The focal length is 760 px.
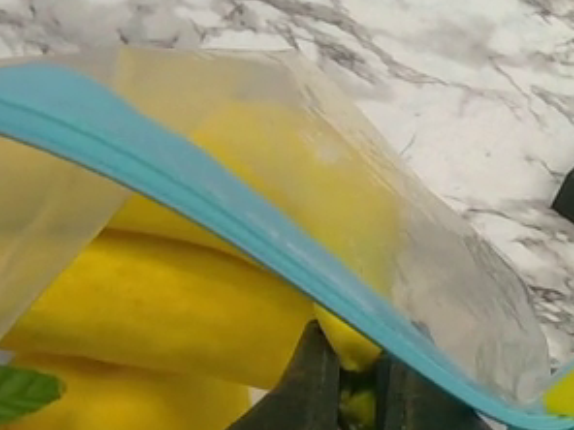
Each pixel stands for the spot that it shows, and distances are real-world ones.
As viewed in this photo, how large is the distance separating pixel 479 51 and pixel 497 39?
0.058ft

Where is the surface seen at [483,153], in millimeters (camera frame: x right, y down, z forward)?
(102, -32, 387)

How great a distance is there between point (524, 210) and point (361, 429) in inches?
10.90

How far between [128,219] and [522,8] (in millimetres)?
370

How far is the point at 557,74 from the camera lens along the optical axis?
0.43 meters

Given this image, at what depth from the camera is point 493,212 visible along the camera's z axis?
36.1cm

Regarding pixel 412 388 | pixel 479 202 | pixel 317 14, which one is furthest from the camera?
pixel 317 14

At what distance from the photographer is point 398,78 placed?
1.382ft

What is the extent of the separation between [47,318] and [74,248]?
0.060ft

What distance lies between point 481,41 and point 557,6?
0.07 m

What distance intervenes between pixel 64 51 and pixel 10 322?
0.27m

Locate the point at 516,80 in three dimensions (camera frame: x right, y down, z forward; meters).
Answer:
(0.132, -0.078, 0.427)

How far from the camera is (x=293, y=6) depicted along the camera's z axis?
1.499 feet

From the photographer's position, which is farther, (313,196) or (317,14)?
(317,14)

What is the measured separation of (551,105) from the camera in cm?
41.5

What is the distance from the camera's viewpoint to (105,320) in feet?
0.60

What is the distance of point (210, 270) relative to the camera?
6.95 inches

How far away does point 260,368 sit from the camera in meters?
0.17

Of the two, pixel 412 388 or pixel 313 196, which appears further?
pixel 313 196

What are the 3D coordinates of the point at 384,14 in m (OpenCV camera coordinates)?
(0.060, -0.121, 0.459)

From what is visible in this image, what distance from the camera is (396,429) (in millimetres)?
90

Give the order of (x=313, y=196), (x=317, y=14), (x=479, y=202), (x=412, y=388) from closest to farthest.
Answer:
(x=412, y=388)
(x=313, y=196)
(x=479, y=202)
(x=317, y=14)

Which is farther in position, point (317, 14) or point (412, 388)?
point (317, 14)
